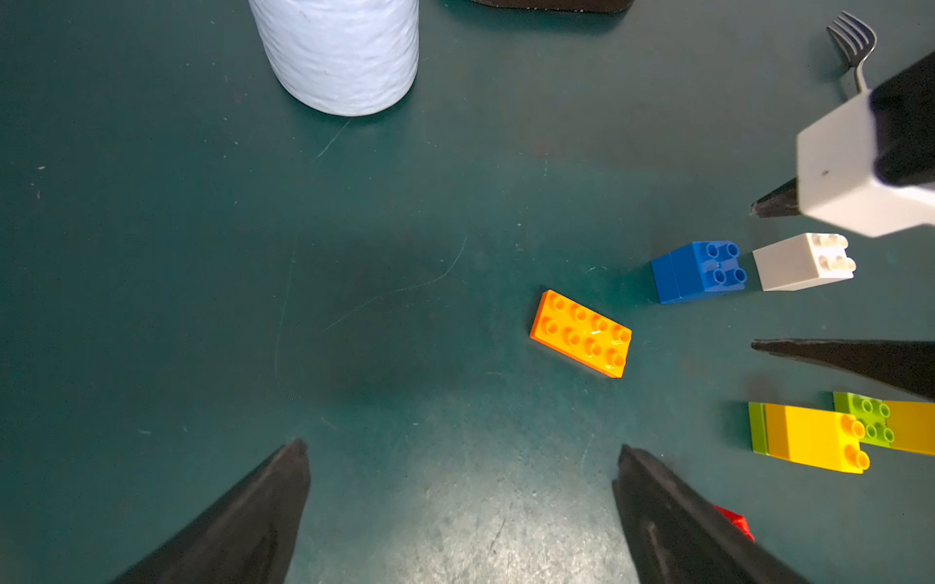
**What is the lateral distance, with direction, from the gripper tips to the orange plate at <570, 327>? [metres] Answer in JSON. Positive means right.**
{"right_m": 0.069}

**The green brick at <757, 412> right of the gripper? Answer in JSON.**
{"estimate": true}

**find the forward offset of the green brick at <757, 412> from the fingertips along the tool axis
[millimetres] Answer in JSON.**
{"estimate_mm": 99}

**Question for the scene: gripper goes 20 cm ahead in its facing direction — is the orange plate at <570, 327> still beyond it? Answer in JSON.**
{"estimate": false}

